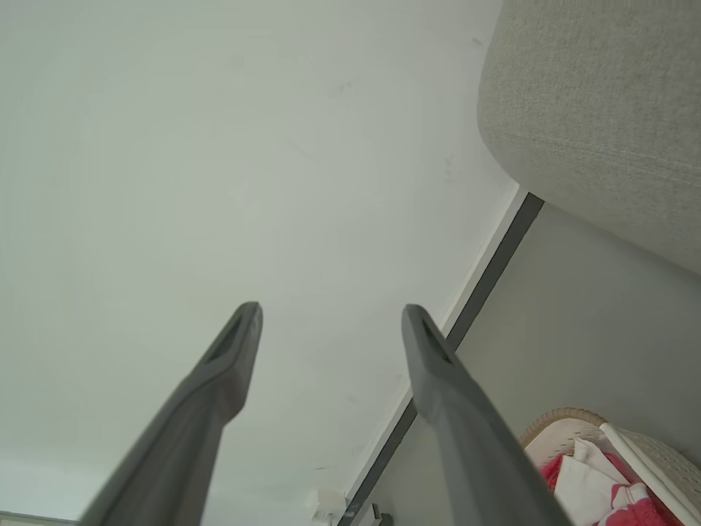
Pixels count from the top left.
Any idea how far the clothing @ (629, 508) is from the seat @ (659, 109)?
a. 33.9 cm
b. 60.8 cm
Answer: a. 33.9 cm
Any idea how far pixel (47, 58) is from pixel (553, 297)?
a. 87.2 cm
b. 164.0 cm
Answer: a. 87.2 cm
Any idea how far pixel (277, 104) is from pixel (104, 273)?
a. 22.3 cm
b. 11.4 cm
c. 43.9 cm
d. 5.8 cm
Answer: c. 43.9 cm
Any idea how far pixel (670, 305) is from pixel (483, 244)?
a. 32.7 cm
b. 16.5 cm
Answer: a. 32.7 cm
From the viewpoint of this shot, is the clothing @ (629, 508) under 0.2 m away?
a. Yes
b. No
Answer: b. No
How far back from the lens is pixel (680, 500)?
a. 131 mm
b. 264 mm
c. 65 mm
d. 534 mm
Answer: b. 264 mm
